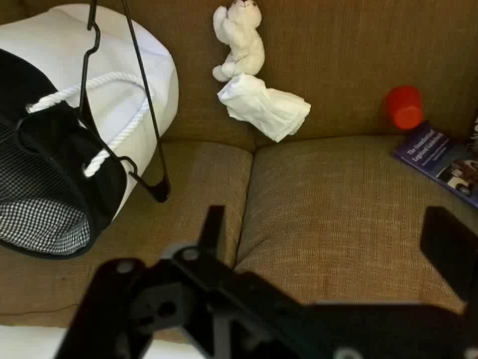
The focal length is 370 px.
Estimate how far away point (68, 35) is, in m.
0.683
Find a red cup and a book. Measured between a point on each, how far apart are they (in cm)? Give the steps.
Red cup: at (404, 106), depth ≈ 75.8 cm
Book: at (460, 167), depth ≈ 77.0 cm
Offset across the image ≈ 17.6 cm
Depth offset = 77.0 - 75.8 = 1.2 cm
Distance = √(offset across the image² + depth offset²) = √(17.6² + 1.2²) = 17.6 cm
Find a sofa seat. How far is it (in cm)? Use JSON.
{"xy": [337, 193], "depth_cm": 77.6}
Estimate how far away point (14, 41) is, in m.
0.591
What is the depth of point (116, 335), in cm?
8.3
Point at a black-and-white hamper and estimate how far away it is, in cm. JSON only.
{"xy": [58, 140], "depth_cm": 55.0}
